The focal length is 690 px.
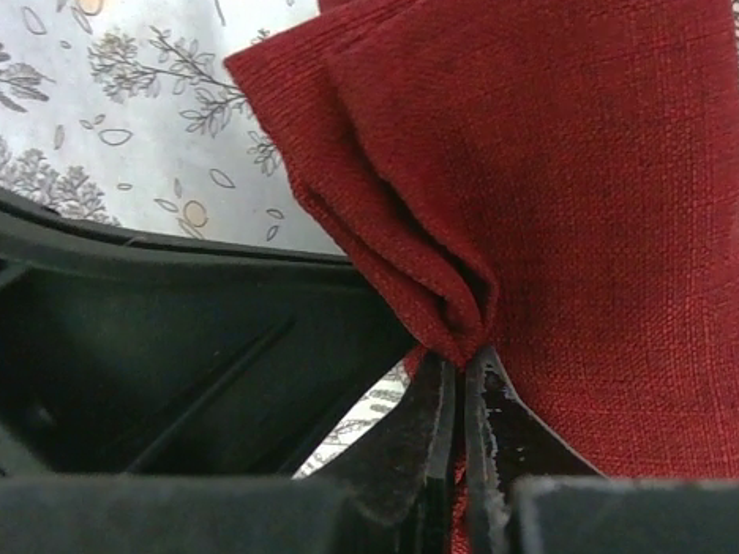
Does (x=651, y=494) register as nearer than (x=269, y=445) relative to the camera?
Yes

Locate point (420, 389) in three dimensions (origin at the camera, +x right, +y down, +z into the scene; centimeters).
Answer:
(0.9, 1.9, 11.4)

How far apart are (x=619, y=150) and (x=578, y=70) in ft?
0.054

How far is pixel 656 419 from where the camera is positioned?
0.135 meters

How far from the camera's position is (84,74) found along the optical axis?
0.656 feet

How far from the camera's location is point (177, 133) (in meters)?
0.191

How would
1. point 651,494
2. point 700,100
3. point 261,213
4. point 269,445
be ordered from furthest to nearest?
point 261,213 > point 269,445 > point 700,100 > point 651,494

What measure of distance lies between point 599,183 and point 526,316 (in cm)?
3.2

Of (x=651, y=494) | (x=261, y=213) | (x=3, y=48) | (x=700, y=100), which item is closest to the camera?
(x=651, y=494)

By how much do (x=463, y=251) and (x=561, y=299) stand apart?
24mm

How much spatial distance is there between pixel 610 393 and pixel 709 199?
45 millimetres

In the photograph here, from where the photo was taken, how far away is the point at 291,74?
0.124 meters

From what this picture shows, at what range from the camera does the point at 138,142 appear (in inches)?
7.80

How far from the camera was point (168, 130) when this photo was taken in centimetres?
19.2

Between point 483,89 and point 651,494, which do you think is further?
point 483,89

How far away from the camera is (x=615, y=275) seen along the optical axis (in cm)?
13.0

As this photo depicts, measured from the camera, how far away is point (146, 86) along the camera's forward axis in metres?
0.192

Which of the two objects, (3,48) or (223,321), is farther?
(3,48)

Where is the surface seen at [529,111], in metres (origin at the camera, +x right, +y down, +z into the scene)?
(0.030, -0.031, 0.123)

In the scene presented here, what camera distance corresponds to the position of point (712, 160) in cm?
11.7

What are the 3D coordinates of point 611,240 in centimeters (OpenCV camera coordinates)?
(4.7, -0.7, 12.8)

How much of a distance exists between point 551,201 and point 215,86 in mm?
97
